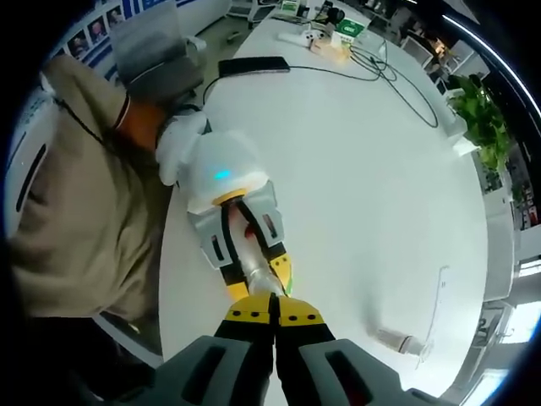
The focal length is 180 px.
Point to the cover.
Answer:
(398,341)

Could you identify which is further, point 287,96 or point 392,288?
point 287,96

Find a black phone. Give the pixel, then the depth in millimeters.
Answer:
[254, 64], 305 millimeters

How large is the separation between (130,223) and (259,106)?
11.51 inches

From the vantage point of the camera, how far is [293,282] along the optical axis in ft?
0.746

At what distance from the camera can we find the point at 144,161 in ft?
0.836

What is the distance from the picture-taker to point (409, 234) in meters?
0.282

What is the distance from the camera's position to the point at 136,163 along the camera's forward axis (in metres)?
0.241

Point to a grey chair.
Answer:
[157,51]

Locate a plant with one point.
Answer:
(482, 118)

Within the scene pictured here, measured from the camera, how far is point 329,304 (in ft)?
0.746

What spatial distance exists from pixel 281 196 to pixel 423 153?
434 mm

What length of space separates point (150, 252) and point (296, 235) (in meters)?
0.222

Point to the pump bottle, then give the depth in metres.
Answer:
(254,264), 0.223 metres

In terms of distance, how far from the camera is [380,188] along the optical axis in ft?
0.956

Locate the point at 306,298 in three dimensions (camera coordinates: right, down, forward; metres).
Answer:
(0.038, 0.125, 0.225)

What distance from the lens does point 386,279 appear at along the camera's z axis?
25.2 cm

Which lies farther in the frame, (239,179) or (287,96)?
(287,96)

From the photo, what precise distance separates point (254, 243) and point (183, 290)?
121mm

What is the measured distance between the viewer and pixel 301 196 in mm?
258

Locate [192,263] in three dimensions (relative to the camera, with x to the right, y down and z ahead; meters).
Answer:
(-0.114, 0.073, 0.209)

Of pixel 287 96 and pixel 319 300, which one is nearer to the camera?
pixel 319 300
